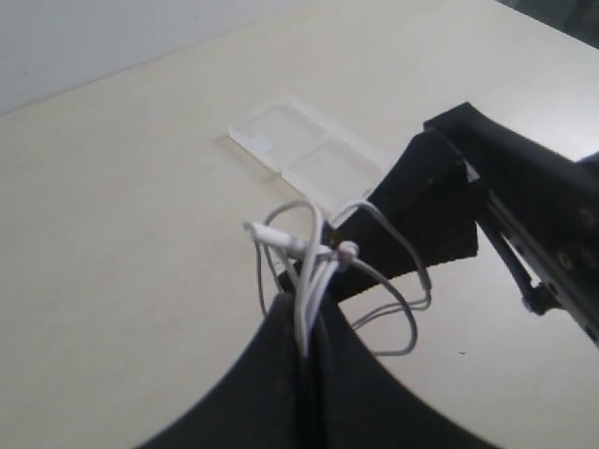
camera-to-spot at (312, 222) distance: 500 mm
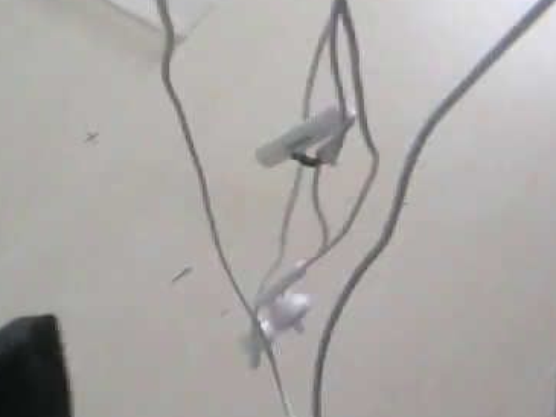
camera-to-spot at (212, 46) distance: 500 mm
